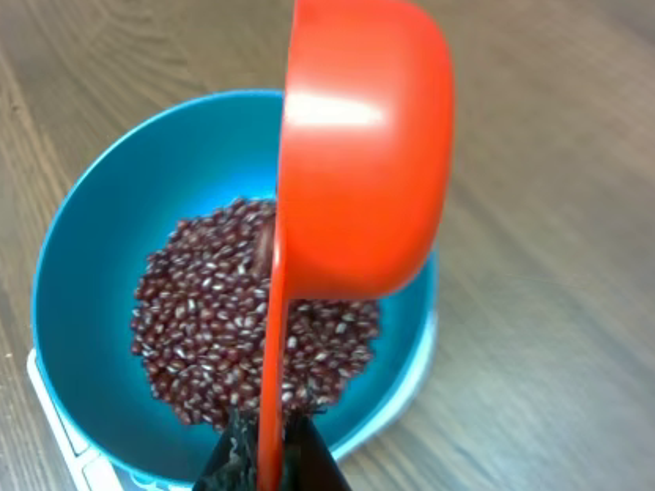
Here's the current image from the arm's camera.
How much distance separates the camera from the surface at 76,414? About 18.7 centimetres from the camera.
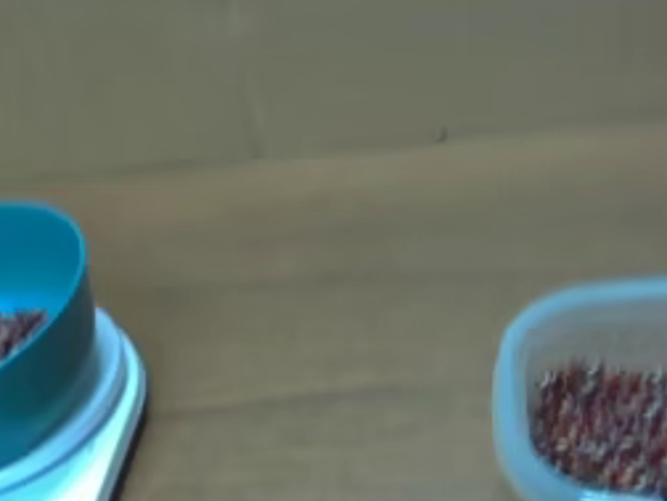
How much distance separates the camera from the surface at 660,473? About 33.6 centimetres from the camera.
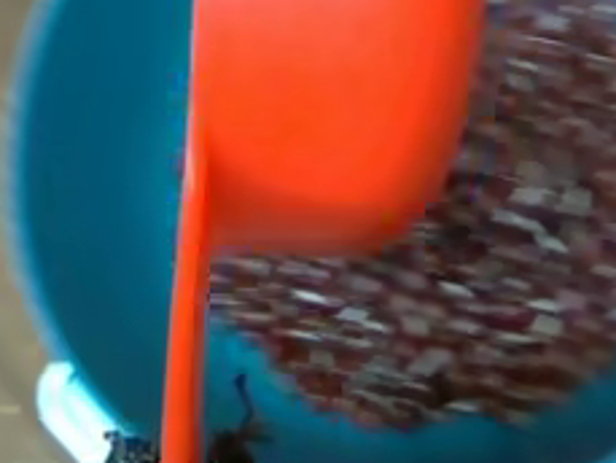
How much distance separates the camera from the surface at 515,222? About 20.3 centimetres from the camera.
